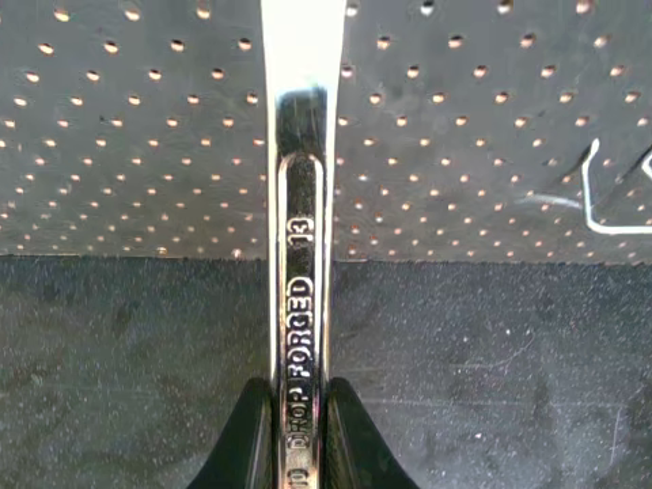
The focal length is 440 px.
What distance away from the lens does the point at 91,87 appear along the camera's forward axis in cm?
18.0

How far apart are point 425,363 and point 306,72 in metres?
0.24

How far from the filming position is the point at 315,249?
0.265ft

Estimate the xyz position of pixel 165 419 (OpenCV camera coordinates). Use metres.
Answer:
(-0.101, 0.109, 0.266)

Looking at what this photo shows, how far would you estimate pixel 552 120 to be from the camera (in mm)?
204

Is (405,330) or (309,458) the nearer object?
(309,458)

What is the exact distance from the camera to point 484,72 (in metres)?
0.18

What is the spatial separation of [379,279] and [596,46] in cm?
18.0

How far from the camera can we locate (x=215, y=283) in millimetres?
304

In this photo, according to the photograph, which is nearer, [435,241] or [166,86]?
[166,86]

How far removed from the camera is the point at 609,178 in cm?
23.9

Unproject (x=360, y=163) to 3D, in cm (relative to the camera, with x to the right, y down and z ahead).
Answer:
(1.7, -4.1, 22.7)

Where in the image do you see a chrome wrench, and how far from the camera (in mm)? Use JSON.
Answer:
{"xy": [299, 204], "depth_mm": 79}

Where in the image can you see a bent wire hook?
(643,230)

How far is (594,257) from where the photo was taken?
310 millimetres

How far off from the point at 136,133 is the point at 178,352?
0.485 ft

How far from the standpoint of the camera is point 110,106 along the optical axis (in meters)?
0.19

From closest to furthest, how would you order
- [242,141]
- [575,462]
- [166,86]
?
[166,86] < [242,141] < [575,462]

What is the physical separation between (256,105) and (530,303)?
0.22 m
